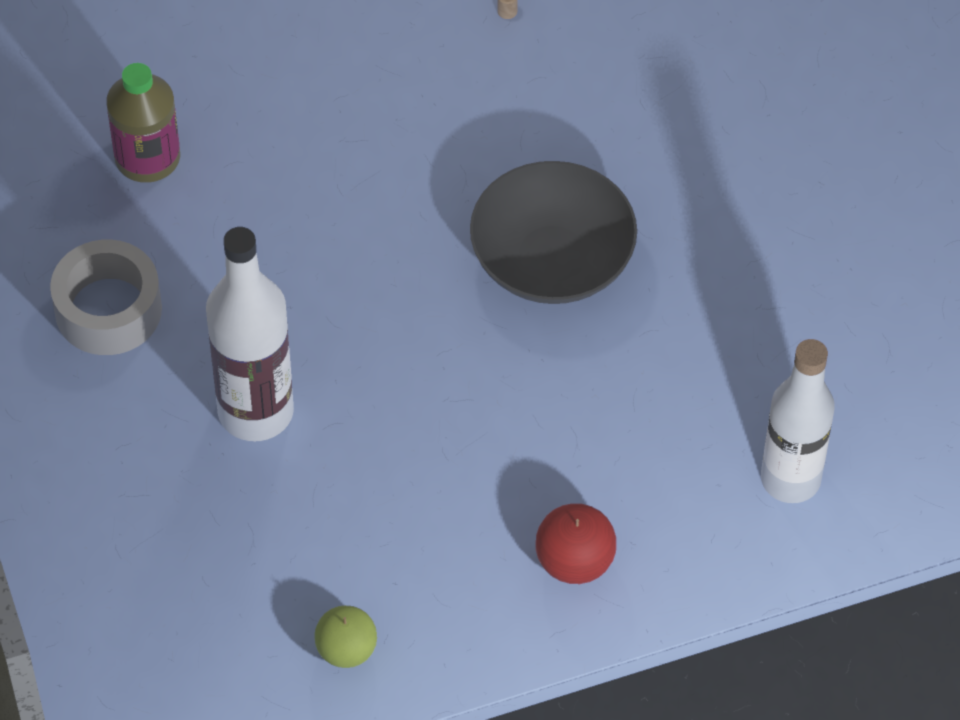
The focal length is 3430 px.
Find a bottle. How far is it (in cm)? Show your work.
Location: (249, 345)
Edge pixels: (209, 337), (287, 330)
Apparent span = sqrt((287 - 209)^2 + (337 - 330)^2) = 78 px
Real span: about 7.4 cm
Distance = focal length * real span / apparent span = 3430 * 7.4 / 78 = 325.4 cm
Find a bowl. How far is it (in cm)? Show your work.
Location: (553, 231)
Edge pixels: (470, 232), (636, 232)
Apparent span = 636 - 470 = 166 px
Real span: about 16.9 cm
Distance = focal length * real span / apparent span = 3430 * 16.9 / 166 = 349.2 cm
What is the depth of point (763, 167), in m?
3.573
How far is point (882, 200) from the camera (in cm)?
355.2
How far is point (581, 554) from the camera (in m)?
3.257
